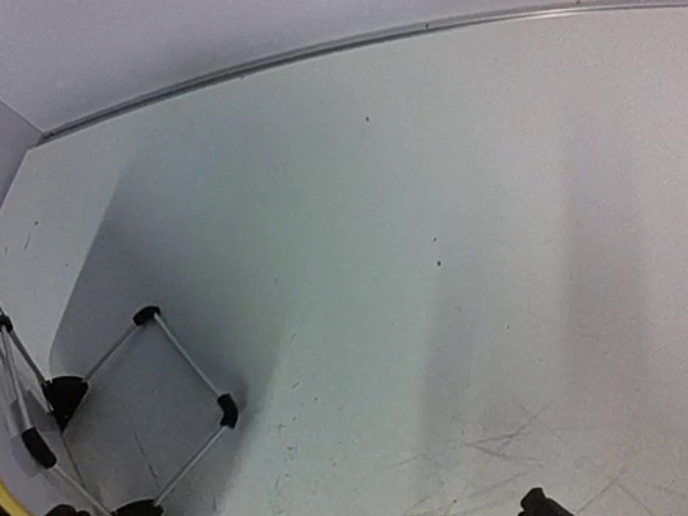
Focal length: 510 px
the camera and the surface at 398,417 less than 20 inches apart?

Yep.

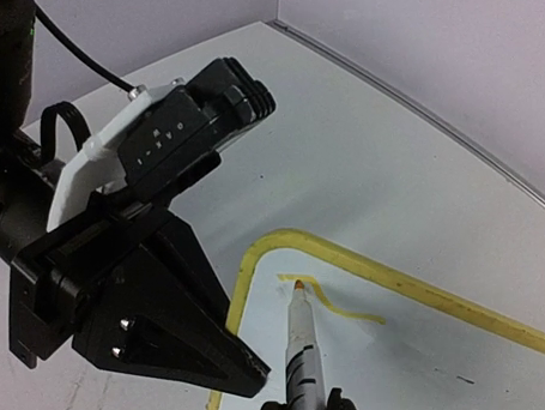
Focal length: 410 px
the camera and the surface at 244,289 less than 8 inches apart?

Yep.

